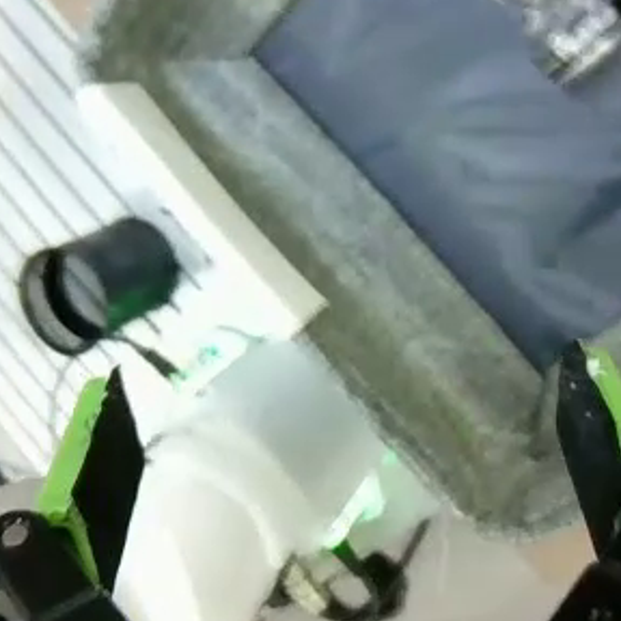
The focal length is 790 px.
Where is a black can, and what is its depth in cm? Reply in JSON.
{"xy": [121, 274], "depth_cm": 55.2}
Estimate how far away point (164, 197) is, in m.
0.317
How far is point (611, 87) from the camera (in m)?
0.325
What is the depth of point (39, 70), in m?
0.611
